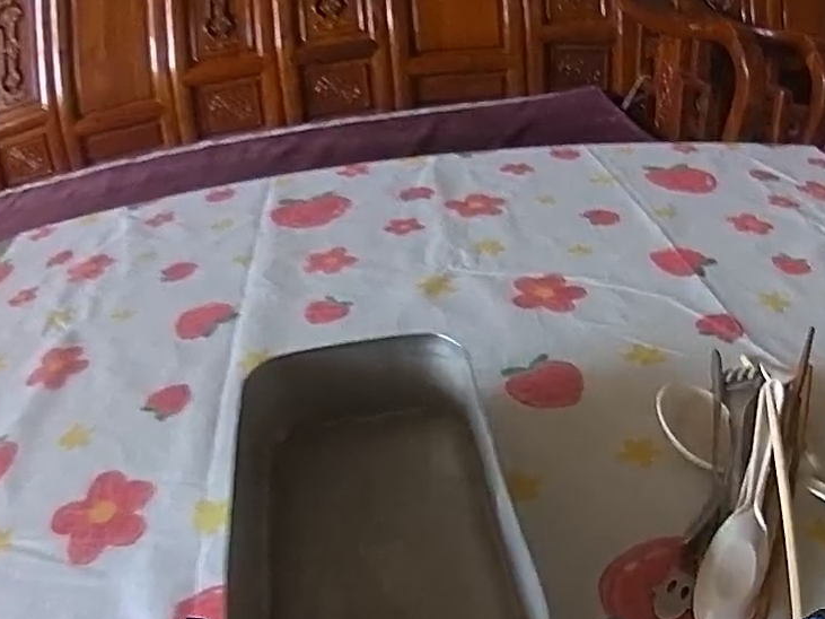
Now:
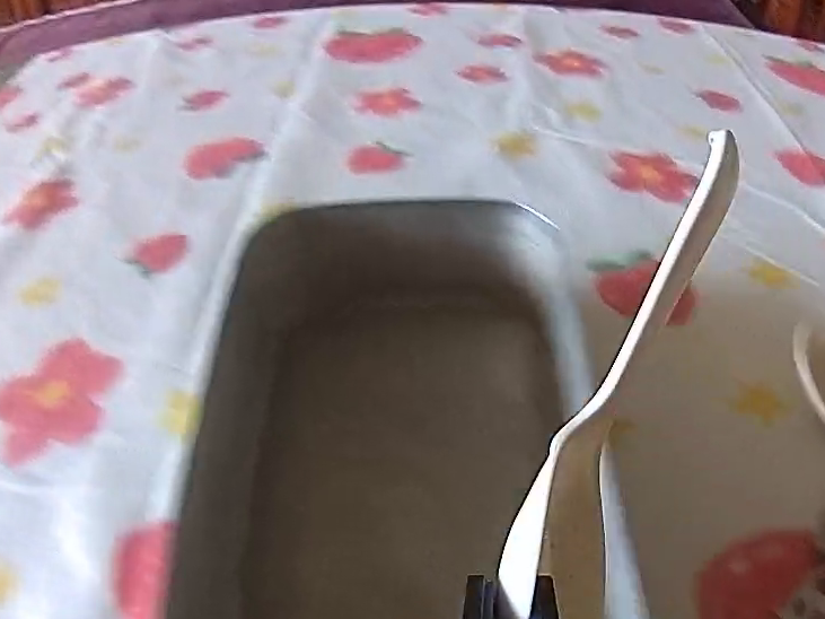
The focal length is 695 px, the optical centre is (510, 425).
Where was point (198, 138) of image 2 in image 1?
[181, 305]
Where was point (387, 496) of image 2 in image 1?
[369, 552]
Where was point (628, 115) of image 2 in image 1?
[525, 245]
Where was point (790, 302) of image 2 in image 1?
[660, 373]
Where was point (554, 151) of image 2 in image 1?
[467, 286]
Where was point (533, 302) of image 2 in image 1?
[459, 405]
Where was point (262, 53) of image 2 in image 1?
[220, 226]
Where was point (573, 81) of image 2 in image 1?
[479, 222]
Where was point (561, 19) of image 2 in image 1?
[466, 164]
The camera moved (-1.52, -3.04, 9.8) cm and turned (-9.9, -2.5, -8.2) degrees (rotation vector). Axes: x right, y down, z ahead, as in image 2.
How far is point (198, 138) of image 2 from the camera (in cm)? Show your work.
Same point in image 1: (181, 305)
Lens distortion: too large to triangulate
Depth by eye ≈ 39.8 cm
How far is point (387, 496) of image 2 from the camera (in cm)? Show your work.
Same point in image 1: (369, 552)
Lens distortion: small
Corrected for the turn = (369, 552) rotated by (9.9, 2.5, 8.2) degrees = (394, 412)
Parallax in y = 412 - 496 = -84 px
Pixels from centre = 412 - 425 = -13 px
Depth = (focal length · move down - pixels from centre · move ahead) / parallax = (695 · (-3.04) - (-13) · 9.8) / (-84) = (-2112.8 - (-127.4)) / (-84) = -1985.4 / (-84) = 23.6 cm
